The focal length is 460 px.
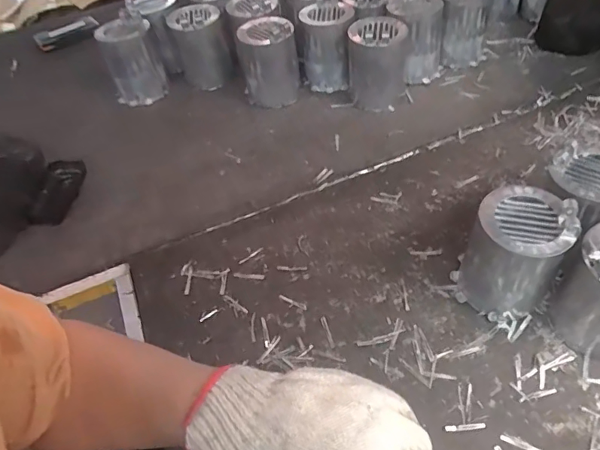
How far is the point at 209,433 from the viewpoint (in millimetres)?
279

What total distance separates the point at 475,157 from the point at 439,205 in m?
0.104

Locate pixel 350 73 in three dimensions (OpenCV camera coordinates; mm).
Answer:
(81, -242, 736)

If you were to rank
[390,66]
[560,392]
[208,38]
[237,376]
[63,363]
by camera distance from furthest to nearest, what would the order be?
1. [208,38]
2. [390,66]
3. [560,392]
4. [63,363]
5. [237,376]

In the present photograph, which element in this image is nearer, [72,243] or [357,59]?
[72,243]

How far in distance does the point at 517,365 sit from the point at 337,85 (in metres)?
0.521

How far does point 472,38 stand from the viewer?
723 mm

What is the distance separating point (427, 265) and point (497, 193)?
4.98 inches

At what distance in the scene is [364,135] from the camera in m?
0.694

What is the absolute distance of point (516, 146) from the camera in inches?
24.97

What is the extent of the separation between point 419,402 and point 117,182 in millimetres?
522

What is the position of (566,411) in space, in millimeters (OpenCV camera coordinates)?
(243, 170, 411)

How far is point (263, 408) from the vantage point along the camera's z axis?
11.23 inches

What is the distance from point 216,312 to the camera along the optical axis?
521mm

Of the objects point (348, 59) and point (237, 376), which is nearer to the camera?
point (237, 376)

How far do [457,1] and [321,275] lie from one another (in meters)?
0.484

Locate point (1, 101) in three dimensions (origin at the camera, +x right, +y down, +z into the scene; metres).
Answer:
(-0.625, -0.259, 1.010)

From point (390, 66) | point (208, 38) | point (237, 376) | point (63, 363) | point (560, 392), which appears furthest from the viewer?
point (208, 38)

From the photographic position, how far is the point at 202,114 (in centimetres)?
77.3

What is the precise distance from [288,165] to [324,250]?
0.161 metres

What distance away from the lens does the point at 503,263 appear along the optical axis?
16.85 inches

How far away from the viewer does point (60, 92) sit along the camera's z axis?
91.2cm

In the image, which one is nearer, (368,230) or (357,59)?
(368,230)
